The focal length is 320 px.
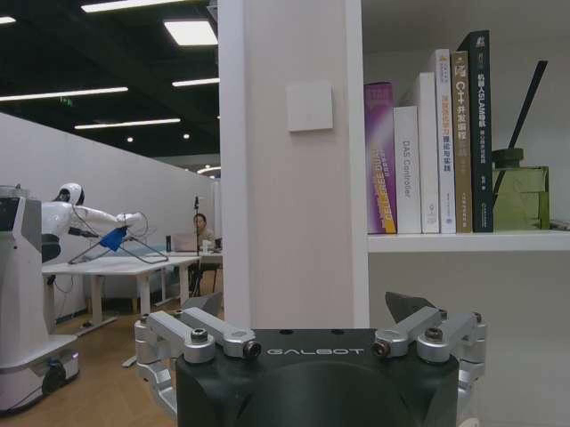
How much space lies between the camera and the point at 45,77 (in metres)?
5.757

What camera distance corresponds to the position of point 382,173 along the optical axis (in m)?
0.458

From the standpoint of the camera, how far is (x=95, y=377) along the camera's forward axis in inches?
91.23

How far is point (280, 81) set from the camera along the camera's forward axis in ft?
2.185

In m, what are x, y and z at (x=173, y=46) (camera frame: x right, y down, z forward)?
(-1.683, -2.670, 5.247)

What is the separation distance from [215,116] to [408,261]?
570.9cm

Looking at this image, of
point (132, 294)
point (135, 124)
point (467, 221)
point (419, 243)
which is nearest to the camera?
point (419, 243)

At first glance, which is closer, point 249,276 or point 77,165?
point 249,276

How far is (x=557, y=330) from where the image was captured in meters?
0.596

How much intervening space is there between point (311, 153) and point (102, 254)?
11.068 feet

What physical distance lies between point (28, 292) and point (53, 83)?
526.3 centimetres

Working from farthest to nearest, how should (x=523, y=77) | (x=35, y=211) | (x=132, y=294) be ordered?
(x=132, y=294), (x=35, y=211), (x=523, y=77)

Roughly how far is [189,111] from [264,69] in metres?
5.758

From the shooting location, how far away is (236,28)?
0.668 metres

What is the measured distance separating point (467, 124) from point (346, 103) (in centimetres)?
26.5

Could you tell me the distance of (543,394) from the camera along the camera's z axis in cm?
60.2

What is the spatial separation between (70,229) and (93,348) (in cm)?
118.5

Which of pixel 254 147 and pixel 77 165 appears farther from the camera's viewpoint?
pixel 77 165

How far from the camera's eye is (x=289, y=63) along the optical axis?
2.173ft

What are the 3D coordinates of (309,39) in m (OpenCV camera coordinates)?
(0.068, -0.348, 0.655)

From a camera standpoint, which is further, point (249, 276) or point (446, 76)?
point (249, 276)

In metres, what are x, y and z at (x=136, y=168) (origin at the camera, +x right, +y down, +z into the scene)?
(-2.129, -0.629, 4.907)

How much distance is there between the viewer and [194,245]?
426.5 centimetres
